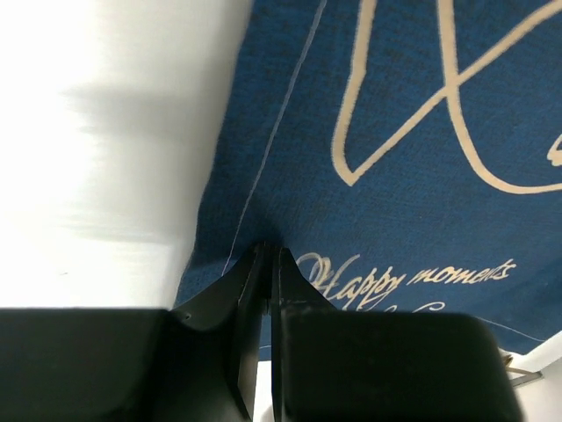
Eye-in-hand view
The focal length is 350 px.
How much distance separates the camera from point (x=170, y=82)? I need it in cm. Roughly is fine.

About 9 centimetres.

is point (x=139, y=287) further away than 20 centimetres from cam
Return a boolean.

False

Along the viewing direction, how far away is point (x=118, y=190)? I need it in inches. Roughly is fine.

About 4 inches.

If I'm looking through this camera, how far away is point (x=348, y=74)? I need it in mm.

About 102 millimetres.

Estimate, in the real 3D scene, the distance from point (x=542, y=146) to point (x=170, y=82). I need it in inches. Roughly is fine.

About 6 inches.

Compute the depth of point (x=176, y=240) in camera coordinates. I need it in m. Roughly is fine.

About 0.13 metres.

